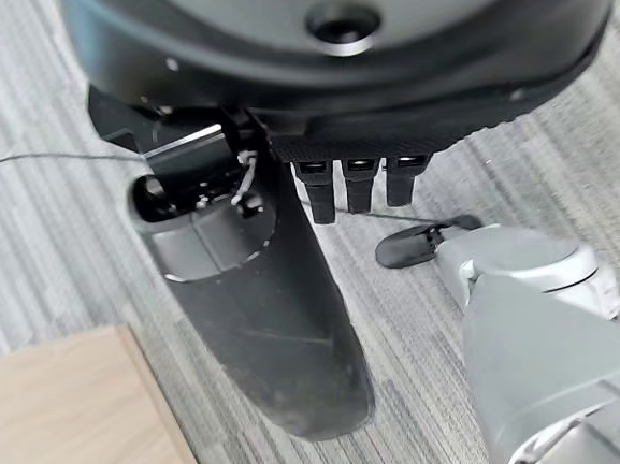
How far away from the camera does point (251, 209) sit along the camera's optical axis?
0.06m

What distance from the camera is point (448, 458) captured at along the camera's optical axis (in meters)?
0.58

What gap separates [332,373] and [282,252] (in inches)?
1.39

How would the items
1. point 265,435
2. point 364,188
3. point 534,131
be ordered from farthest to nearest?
1. point 265,435
2. point 534,131
3. point 364,188

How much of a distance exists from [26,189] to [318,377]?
1098mm

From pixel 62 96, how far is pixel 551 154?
1062 millimetres

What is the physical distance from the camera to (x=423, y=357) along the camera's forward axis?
23.35 inches

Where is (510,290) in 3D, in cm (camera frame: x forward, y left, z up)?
(23.8, -15.2, -4.4)

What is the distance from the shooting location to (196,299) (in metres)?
0.07

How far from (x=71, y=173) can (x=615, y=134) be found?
111.7 centimetres

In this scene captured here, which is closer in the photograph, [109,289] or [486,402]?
[486,402]

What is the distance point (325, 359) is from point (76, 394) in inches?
29.21

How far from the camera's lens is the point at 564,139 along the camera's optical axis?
1.700ft

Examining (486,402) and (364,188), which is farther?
(486,402)

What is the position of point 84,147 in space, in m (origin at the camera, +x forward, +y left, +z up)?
(0.816, 0.542, 0.202)

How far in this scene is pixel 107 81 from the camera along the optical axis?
0.05m

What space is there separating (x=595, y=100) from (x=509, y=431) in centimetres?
58.8

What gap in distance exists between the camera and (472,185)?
0.56 m

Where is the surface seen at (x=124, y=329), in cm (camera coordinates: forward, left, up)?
(76.7, 43.2, -22.7)

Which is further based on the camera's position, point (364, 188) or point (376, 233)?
point (376, 233)

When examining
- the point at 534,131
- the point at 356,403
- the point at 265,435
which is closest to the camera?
the point at 356,403

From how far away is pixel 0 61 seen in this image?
889 millimetres

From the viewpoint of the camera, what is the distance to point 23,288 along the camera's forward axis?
0.89m
